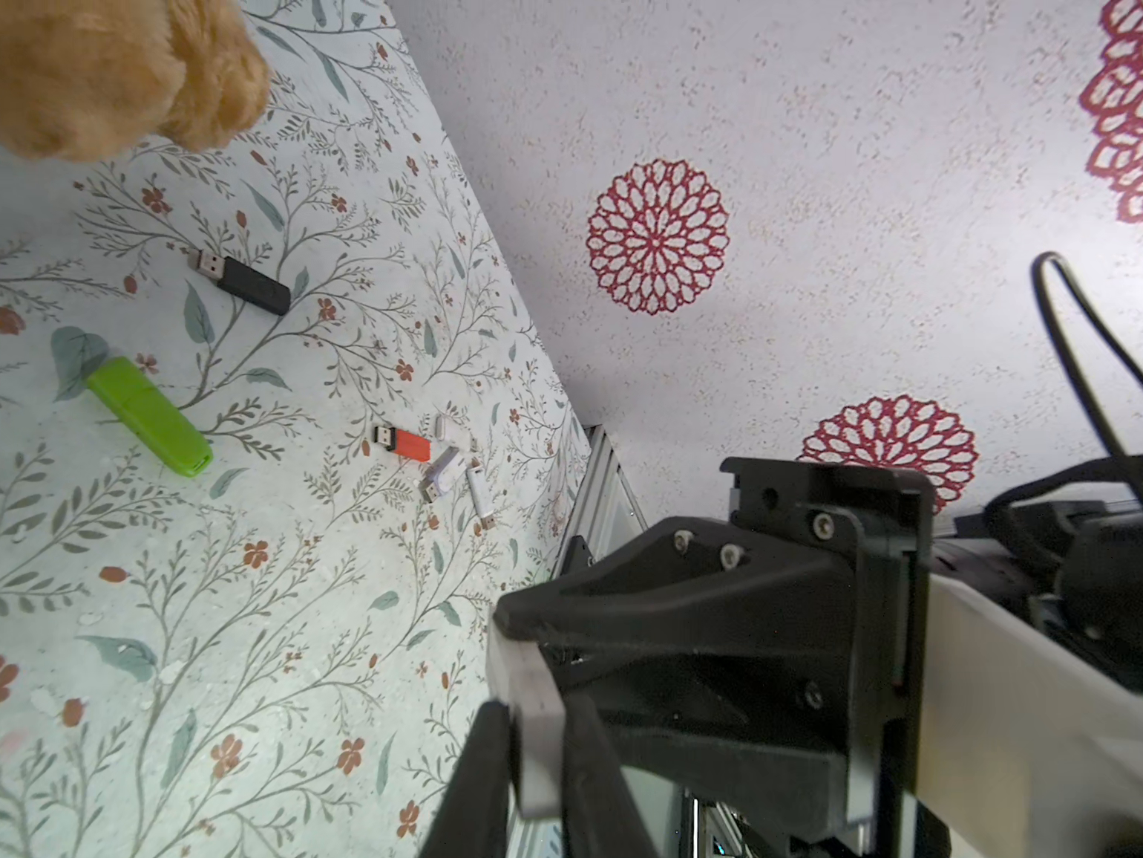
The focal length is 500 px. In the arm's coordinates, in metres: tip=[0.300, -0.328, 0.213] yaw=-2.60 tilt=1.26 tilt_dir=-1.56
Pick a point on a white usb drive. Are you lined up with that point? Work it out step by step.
White usb drive: pixel (536, 694)
Spot straight below the gripper: (98, 727)
Offset right in the image ≈ -0.007 m (as if seen from straight overhead; perspective puts the point's pixel right of the landing spot)
Offset up in the image ≈ 0.004 m
Image right, in the arm's axes = (cos(yaw), sin(yaw)) = (cos(-2.60), sin(-2.60)) = (-0.857, -0.516)
Image up, in the arm's axes = (-sin(yaw), cos(yaw)) = (0.516, -0.857)
Move = offset right × image right + offset up × image up = -0.007 × (-0.857, -0.516) + 0.004 × (0.516, -0.857) = (0.008, 0.000) m
Goal = tip + move = (0.300, -0.328) + (0.008, 0.000) = (0.308, -0.328) m
Distance to move = √(0.008² + 0.000²) = 0.008 m
Lined up (within 0.02 m)? 0.008 < 0.02, so yes
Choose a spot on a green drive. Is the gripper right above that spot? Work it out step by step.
Green drive: pixel (148, 414)
Spot straight below the gripper: (98, 727)
Offset right in the image ≈ -0.025 m (as if seen from straight overhead; perspective puts the point's pixel right of the landing spot)
Offset up in the image ≈ 0.116 m
Image right, in the arm's axes = (cos(yaw), sin(yaw)) = (cos(-2.60), sin(-2.60)) = (-0.857, -0.516)
Image up, in the arm's axes = (-sin(yaw), cos(yaw)) = (0.516, -0.857)
Move = offset right × image right + offset up × image up = -0.025 × (-0.857, -0.516) + 0.116 × (0.516, -0.857) = (0.081, -0.087) m
Goal = tip + move = (0.300, -0.328) + (0.081, -0.087) = (0.381, -0.415) m
Distance to move = √(0.081² + (-0.087)²) = 0.119 m
Lined up (within 0.02 m)? 0.119 ≥ 0.02, so no
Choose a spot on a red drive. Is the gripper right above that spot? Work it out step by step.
Red drive: pixel (401, 444)
Spot straight below the gripper: (98, 727)
Offset right in the image ≈ 0.126 m
Offset up in the image ≈ 0.172 m
Image right, in the arm's axes = (cos(yaw), sin(yaw)) = (cos(-2.60), sin(-2.60)) = (-0.857, -0.516)
Image up, in the arm's axes = (-sin(yaw), cos(yaw)) = (0.516, -0.857)
Move = offset right × image right + offset up × image up = 0.126 × (-0.857, -0.516) + 0.172 × (0.516, -0.857) = (-0.019, -0.212) m
Goal = tip + move = (0.300, -0.328) + (-0.019, -0.212) = (0.281, -0.540) m
Distance to move = √((-0.019)² + (-0.212)²) = 0.213 m
Lined up (within 0.02 m)? 0.213 ≥ 0.02, so no
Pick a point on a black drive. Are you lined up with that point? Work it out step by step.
Black drive: pixel (240, 280)
Spot straight below the gripper: (98, 727)
Offset right in the image ≈ -0.010 m (as if seen from straight overhead; perspective puts the point's pixel right of the landing spot)
Offset up in the image ≈ 0.202 m
Image right, in the arm's axes = (cos(yaw), sin(yaw)) = (cos(-2.60), sin(-2.60)) = (-0.857, -0.516)
Image up, in the arm's axes = (-sin(yaw), cos(yaw)) = (0.516, -0.857)
Move = offset right × image right + offset up × image up = -0.010 × (-0.857, -0.516) + 0.202 × (0.516, -0.857) = (0.113, -0.168) m
Goal = tip + move = (0.300, -0.328) + (0.113, -0.168) = (0.413, -0.496) m
Distance to move = √(0.113² + (-0.168)²) = 0.202 m
Lined up (within 0.02 m)? 0.202 ≥ 0.02, so no
